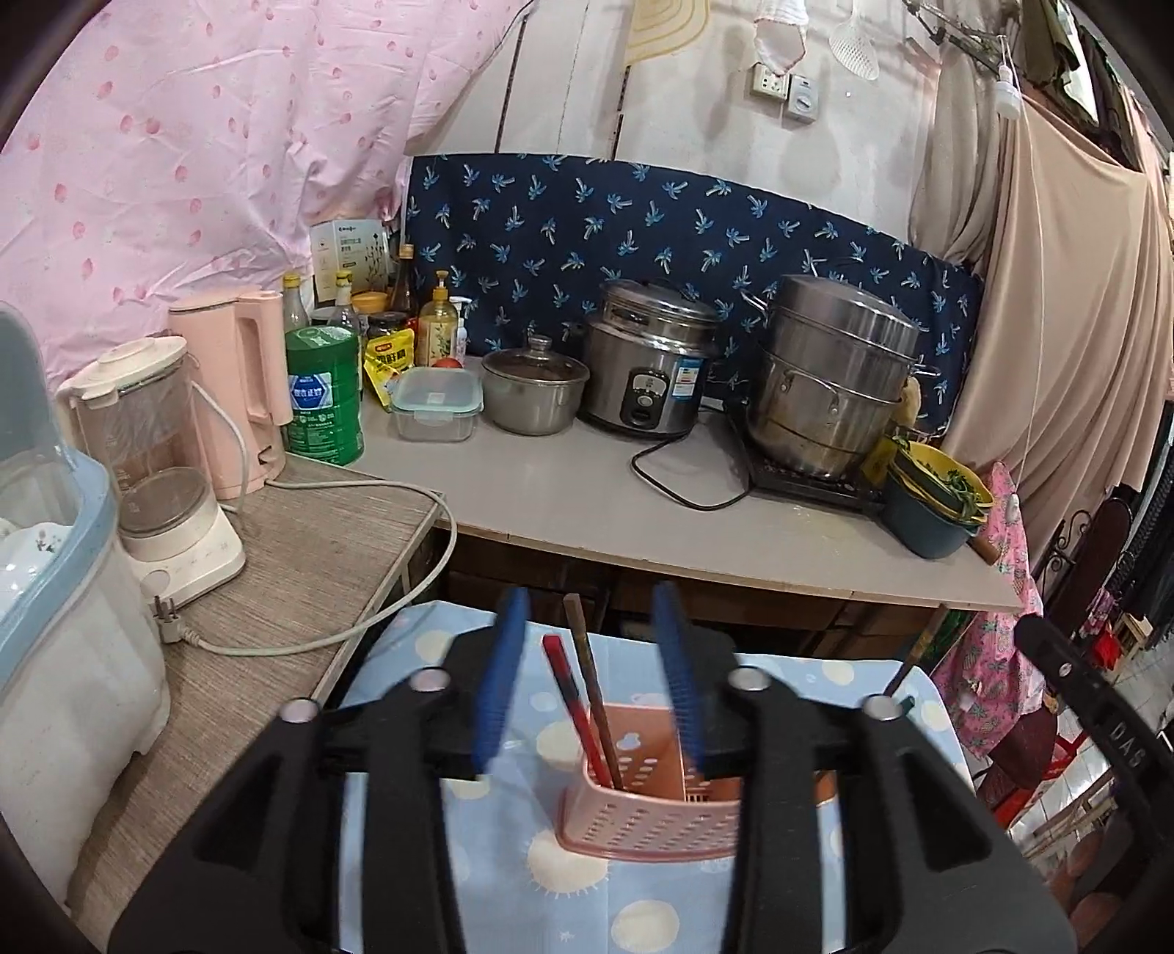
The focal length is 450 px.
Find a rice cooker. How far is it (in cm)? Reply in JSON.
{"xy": [646, 366], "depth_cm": 73.5}
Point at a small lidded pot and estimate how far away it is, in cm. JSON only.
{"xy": [531, 388], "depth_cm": 71.8}
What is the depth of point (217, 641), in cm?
27.3
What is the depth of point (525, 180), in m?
0.834
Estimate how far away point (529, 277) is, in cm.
97.0
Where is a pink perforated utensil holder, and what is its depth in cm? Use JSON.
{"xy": [650, 812], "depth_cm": 20.2}
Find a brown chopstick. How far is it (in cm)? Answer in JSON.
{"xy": [587, 674], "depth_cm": 21.6}
